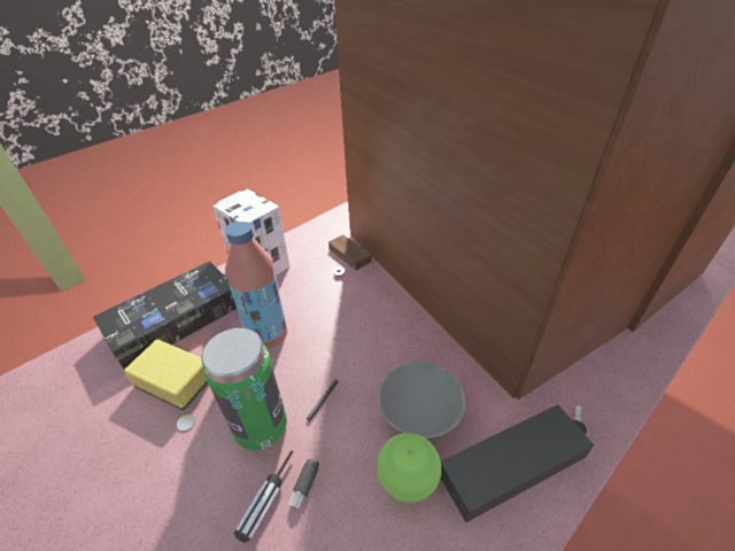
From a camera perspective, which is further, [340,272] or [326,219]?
[326,219]

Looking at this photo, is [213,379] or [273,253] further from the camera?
[273,253]

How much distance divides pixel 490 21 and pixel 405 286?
0.39 metres

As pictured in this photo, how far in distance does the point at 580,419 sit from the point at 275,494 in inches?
13.95

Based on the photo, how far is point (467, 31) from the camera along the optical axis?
37.5cm

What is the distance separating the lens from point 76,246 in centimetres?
198.7

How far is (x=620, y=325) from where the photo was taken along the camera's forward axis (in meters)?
0.57

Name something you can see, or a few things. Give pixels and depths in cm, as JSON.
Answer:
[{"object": "sponge", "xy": [168, 374], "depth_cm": 52.1}, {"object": "block", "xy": [349, 251], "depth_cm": 72.2}, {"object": "bottle", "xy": [254, 285], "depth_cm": 51.4}, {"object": "screwdriver", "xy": [260, 505], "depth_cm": 42.2}]

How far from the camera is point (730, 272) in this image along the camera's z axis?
2.241 feet

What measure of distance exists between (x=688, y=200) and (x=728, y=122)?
0.275 feet

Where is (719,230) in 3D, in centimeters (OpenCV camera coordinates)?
(46.9, -6.0, 56.6)

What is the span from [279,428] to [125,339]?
0.25m

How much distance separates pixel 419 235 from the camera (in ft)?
1.88

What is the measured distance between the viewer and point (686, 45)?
0.28 meters

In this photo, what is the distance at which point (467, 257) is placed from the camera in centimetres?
49.7

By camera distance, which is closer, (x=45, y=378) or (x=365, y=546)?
(x=365, y=546)

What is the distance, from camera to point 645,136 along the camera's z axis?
0.32m

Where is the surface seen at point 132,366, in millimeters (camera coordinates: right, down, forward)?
(-294, 114, 531)
